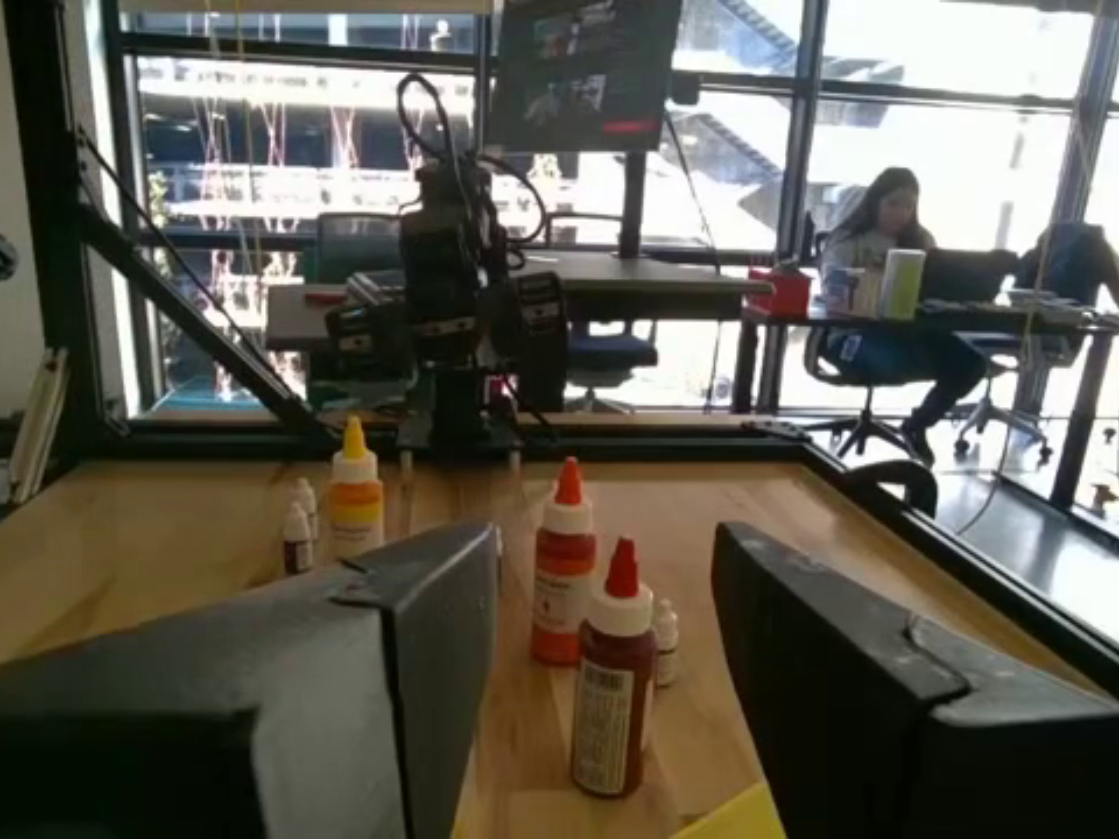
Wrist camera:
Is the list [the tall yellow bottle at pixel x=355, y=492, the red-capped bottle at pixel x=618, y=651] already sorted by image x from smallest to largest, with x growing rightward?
yes

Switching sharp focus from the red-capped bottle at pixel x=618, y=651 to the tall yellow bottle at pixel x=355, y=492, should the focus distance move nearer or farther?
farther

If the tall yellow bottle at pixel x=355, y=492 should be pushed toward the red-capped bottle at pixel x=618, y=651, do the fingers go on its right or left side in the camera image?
left

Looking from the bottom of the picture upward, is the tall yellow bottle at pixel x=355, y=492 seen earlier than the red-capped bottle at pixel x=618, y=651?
no

